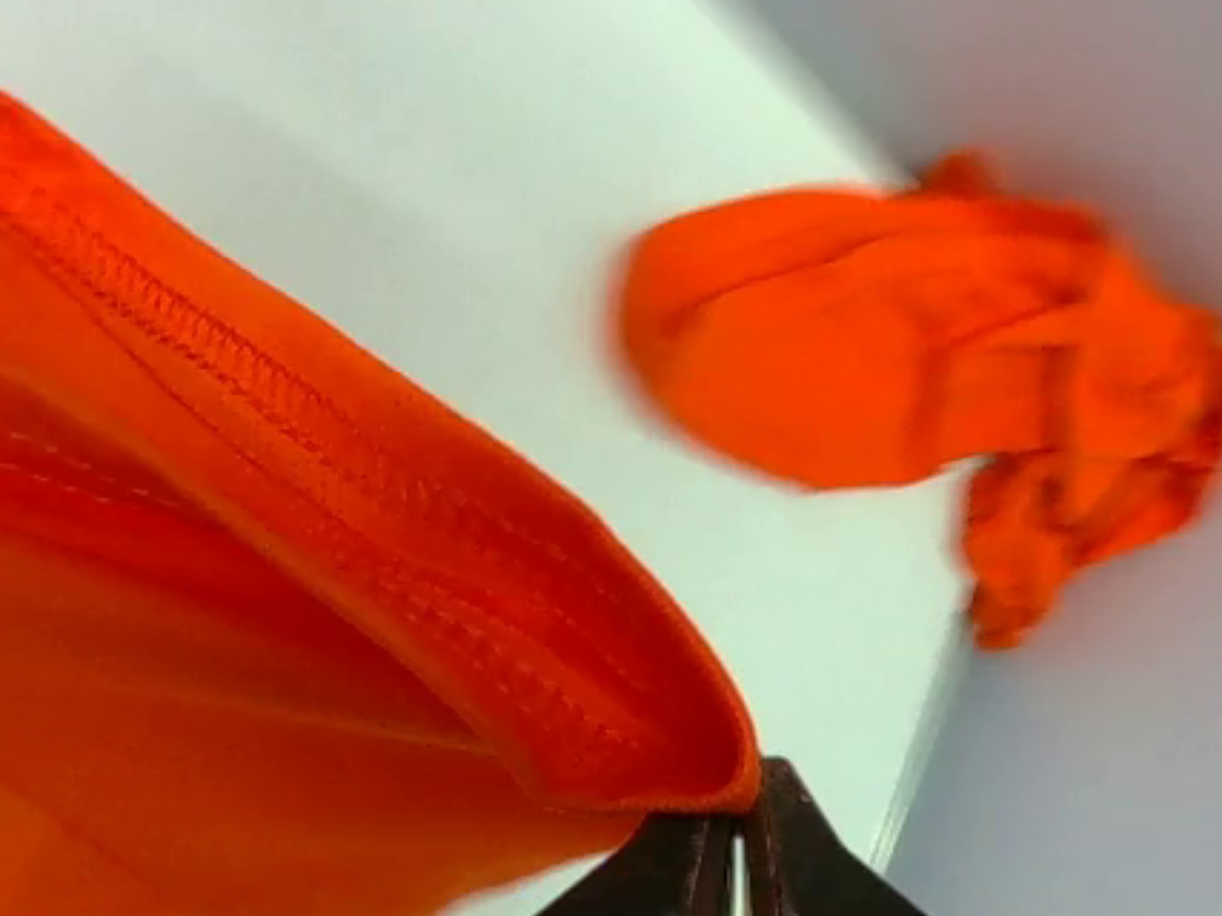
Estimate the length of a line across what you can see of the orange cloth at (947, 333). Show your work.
Physical size ≈ 15.0 cm
Edges: (838, 486), (1040, 205)
Size in pixels = √((1040 - 838)² + (486 - 205)²) = 346 px
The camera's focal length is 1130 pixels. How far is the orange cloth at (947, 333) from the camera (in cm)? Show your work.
Depth = focal length × physical size / size in pixels = 1130 × 15.0 / 346 = 49.0 cm
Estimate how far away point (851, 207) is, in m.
0.46
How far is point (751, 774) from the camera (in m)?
0.13
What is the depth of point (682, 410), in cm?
40.9
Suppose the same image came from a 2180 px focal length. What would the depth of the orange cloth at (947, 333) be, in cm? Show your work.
Depth = focal length × physical size / size in pixels = 2180 × 15.0 / 346 = 94.5 cm
